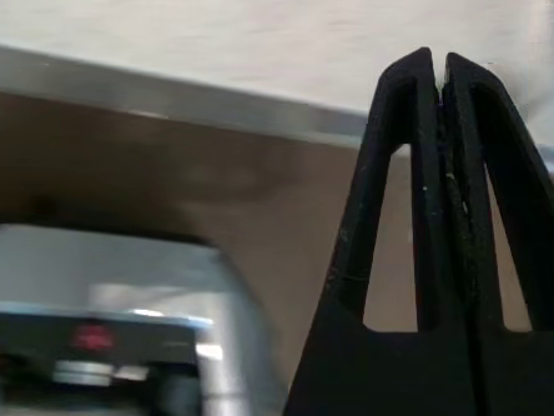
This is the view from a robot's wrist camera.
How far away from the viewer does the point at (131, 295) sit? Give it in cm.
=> Its depth is about 102.9cm.
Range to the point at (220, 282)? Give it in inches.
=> Somewhere near 41.8in.
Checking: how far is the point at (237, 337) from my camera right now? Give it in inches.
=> The depth is 42.6in.
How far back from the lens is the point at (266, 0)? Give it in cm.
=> The point at (266, 0) sits about 38.1cm away.
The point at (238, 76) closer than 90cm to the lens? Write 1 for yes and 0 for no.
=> 1
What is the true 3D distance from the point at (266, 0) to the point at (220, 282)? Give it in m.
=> ~0.709m
